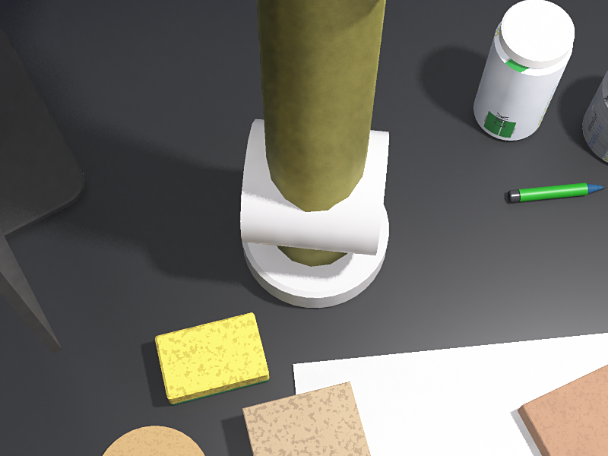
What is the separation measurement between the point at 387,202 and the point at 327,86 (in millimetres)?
326

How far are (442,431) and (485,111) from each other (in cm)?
29.1

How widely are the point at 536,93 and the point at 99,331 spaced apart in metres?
0.426

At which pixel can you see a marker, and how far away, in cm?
(552, 192), 91.4 cm

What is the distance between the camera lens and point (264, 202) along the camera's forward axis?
0.759m

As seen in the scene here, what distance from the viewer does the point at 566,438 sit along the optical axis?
2.668ft

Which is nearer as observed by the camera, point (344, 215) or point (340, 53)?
point (340, 53)

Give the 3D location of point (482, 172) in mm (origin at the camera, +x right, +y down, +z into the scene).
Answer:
(165, -52, 934)

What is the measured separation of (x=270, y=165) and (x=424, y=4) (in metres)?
0.351

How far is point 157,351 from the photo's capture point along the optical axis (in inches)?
33.15

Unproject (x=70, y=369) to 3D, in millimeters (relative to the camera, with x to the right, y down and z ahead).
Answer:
(-199, 121, 862)

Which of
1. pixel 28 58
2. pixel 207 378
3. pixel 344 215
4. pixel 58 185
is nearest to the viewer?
pixel 344 215

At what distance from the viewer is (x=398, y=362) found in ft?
2.823

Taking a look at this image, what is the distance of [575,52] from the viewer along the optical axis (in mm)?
984

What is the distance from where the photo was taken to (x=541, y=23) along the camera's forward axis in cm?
83.0

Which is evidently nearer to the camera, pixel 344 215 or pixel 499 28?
pixel 344 215

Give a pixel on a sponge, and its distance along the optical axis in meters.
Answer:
(212,359), 0.838 meters

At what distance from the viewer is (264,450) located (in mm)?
799

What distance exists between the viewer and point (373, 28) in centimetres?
58.1
